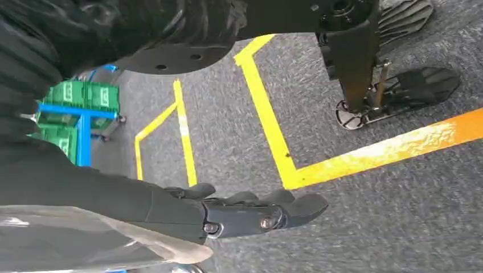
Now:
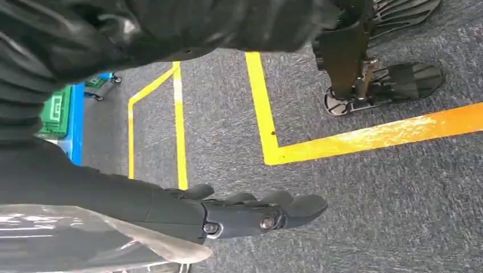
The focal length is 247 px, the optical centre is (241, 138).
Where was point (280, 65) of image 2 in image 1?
[283, 87]
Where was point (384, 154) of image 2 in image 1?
[414, 165]
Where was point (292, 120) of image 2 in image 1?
[306, 140]
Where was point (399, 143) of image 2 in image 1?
[428, 151]
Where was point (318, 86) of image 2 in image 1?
[326, 103]
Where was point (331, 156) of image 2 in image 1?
[355, 173]
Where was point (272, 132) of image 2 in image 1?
[287, 154]
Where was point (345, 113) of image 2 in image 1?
[361, 126]
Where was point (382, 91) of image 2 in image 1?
[396, 99]
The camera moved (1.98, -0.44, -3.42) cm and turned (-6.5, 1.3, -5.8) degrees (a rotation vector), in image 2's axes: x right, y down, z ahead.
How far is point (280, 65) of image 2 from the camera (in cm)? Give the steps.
In image 1: (283, 87)
Lens distortion: small
With the camera's turn undone = (283, 87) rotated by (6.5, -1.3, 5.8) degrees = (285, 62)
Shift in x = 285 - 280 = 5 px, too small to triangulate
Depth: about 82.6 cm
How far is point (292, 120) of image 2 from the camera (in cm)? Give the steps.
In image 1: (306, 140)
Lens distortion: small
With the camera's turn undone = (306, 140) rotated by (6.5, -1.3, 5.8) degrees = (301, 118)
Shift in x = 301 - 292 = 9 px, too small to triangulate
Depth: about 78.3 cm
